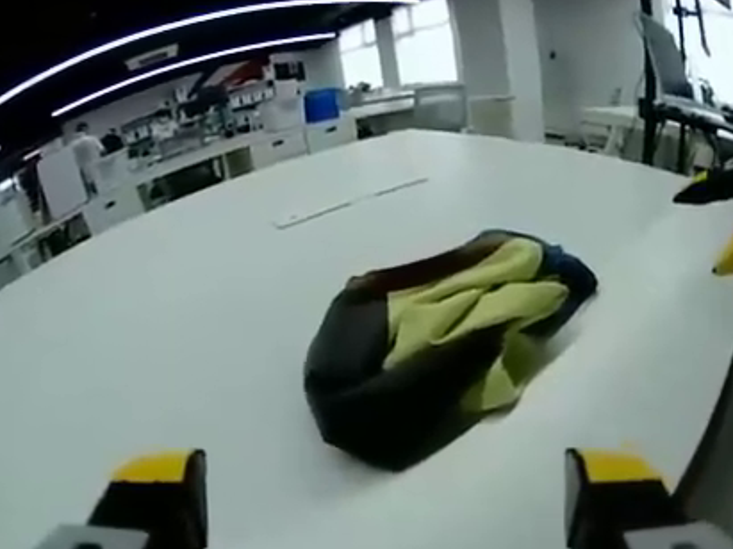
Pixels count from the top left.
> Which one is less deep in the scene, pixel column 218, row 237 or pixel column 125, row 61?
It looks like pixel column 218, row 237 is nearer.
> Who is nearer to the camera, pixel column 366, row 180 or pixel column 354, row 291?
It's pixel column 354, row 291.
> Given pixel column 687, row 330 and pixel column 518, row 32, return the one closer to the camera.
Pixel column 687, row 330, by the look of it.
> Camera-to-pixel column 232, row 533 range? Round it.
Depth: 17cm.
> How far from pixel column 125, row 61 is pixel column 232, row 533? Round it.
Close to 671cm.
